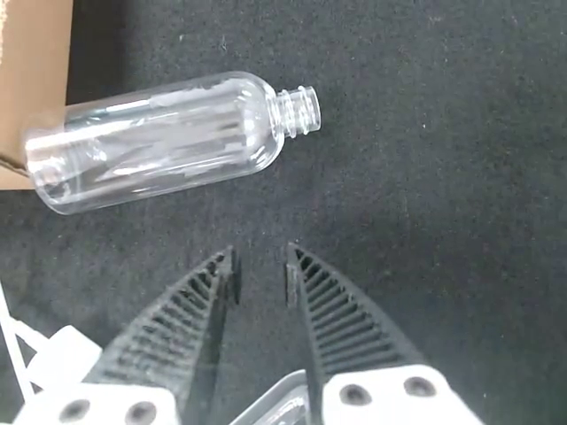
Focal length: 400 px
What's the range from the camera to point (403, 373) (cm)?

Looks like 8.0cm.

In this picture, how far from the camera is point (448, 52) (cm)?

Looks like 20.0cm.

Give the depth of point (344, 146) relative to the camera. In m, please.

Depth: 0.190m.

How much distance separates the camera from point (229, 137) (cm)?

Around 15.5cm.

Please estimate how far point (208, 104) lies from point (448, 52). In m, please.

approx 0.127m

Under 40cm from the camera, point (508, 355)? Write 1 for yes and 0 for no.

1

